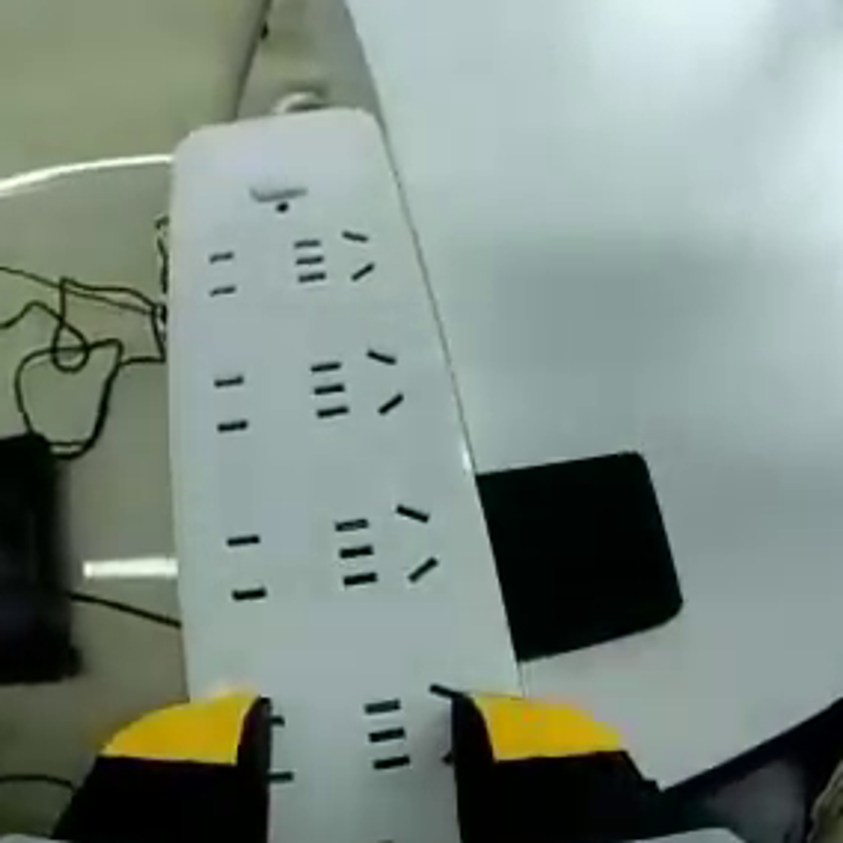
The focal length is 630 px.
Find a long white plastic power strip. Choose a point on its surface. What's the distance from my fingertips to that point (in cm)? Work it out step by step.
Where the fingertips would meet: at (339, 650), depth ≈ 12.4 cm
Long white plastic power strip: at (327, 503), depth ≈ 14.3 cm
Ahead = object depth - fingertip depth = 14.3 - 12.4 = 1.9 cm
Right of the fingertips ≈ -0.3 cm
Down from the fingertips ≈ -2.9 cm
Straight-line distance = sqrt(ahead^2 + right^2 + down^2) = sqrt(1.9^2 + (-0.3)^2 + (-2.9)^2) = 3.5 cm
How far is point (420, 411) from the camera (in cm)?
15.3
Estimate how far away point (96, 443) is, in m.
0.950
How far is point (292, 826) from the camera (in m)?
0.110
